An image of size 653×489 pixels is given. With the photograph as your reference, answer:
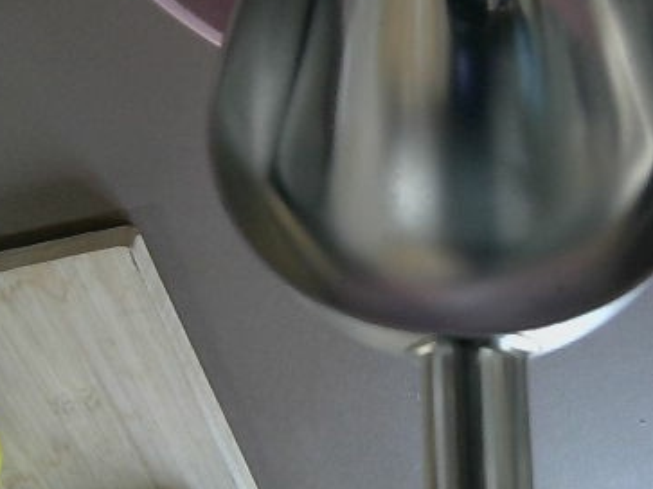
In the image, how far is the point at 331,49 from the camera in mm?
121

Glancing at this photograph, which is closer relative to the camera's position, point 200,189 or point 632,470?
point 200,189

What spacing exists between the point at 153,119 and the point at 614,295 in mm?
233

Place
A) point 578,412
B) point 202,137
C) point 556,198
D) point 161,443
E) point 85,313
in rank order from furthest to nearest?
point 578,412 > point 161,443 > point 85,313 > point 202,137 > point 556,198

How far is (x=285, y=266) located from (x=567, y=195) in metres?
0.042

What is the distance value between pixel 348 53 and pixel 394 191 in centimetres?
2.2

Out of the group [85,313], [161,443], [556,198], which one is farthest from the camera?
[161,443]

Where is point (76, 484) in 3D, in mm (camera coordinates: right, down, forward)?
(-116, 112, 397)

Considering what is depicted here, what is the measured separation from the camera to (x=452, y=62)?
4.49 inches

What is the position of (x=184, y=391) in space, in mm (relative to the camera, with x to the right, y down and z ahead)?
(-62, 64, 369)

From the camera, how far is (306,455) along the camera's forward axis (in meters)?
0.418

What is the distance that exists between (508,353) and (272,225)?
4.0 cm

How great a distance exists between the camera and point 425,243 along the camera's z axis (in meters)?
0.111

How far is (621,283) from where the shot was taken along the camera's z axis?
0.114 meters

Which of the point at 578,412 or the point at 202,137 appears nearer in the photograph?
the point at 202,137

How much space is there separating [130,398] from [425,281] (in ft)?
0.928

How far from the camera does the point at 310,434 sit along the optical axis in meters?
0.410

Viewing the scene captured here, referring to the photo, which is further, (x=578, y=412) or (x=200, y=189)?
(x=578, y=412)

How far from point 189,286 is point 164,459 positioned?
9.1 cm

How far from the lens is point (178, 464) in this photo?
1.294ft

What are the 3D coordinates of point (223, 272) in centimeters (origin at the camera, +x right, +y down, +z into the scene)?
(-4.3, 1.2, 35.4)

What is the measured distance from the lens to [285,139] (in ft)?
0.402

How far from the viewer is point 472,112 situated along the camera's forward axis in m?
0.112
